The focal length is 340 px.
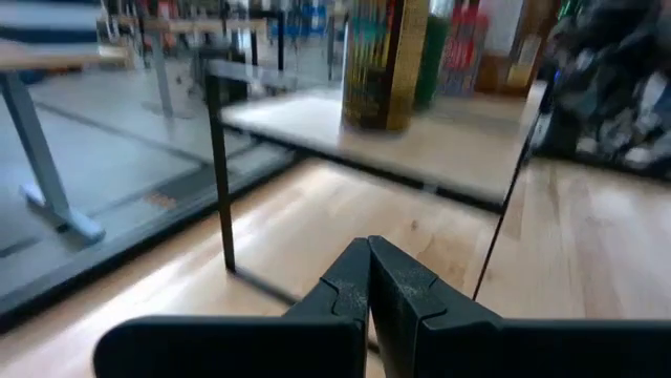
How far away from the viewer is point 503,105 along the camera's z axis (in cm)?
33.9

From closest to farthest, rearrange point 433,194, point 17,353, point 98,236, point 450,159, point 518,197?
point 433,194 → point 450,159 → point 17,353 → point 518,197 → point 98,236

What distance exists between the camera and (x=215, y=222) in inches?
15.25

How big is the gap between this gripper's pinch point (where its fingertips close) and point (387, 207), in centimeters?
33.5

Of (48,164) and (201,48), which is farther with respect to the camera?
(201,48)

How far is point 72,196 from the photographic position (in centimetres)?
191.4

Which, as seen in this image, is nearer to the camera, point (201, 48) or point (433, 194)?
point (433, 194)

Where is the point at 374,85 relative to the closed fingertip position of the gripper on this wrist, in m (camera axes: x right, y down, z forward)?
(0.013, -0.086, 0.103)

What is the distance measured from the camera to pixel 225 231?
0.295 meters

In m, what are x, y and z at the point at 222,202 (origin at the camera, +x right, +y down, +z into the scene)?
(-0.095, 0.008, 0.281)

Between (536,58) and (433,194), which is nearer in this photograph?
(433,194)

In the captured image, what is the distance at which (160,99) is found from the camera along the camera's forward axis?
140.14 inches

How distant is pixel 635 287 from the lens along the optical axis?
330mm

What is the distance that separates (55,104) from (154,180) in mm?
2323

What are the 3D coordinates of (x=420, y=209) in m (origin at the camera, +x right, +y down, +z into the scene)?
(0.108, 0.023, 0.439)

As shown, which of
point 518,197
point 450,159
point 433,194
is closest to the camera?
point 433,194

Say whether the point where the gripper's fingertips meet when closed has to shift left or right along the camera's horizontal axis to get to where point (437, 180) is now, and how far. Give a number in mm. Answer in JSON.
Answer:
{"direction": "right", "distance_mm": 42}

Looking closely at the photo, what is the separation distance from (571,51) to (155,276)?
1.763ft

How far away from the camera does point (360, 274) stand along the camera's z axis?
0.076 meters

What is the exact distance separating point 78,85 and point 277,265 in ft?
17.183

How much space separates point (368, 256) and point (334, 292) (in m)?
0.022

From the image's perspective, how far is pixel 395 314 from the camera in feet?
0.253

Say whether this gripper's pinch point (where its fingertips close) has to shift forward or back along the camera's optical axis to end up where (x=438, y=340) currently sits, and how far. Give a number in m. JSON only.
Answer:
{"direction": "back", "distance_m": 0.057}

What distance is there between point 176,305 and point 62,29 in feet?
4.706

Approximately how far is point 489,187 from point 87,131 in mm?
3492

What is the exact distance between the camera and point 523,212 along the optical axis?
1.472 ft

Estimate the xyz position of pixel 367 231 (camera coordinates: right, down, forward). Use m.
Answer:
(0.034, 0.045, 0.388)
